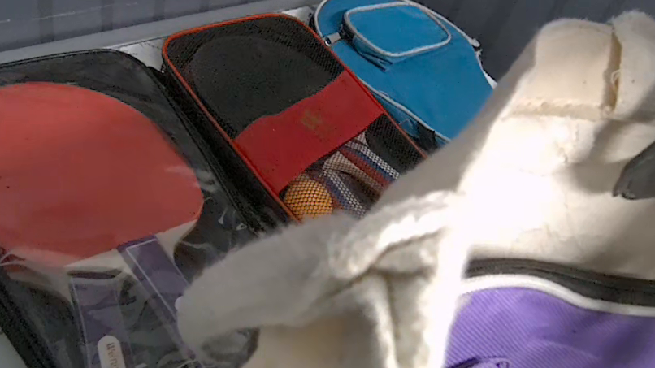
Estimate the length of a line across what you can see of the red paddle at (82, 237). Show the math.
Real size ≈ 13.0 cm
Edge pixels: (22, 276), (190, 169)
Size in the image = √((190 - 22)² + (276 - 169)²) = 199 px
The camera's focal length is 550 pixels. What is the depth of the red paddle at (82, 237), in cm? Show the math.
Depth = focal length · real size / size in the image = 550 · 13.0 / 199 = 35.9 cm
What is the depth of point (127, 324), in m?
0.32
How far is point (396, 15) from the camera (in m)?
0.63
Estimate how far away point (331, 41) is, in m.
0.57
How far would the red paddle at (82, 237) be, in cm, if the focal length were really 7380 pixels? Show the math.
Depth = focal length · real size / size in the image = 7380 · 13.0 / 199 = 482.1 cm
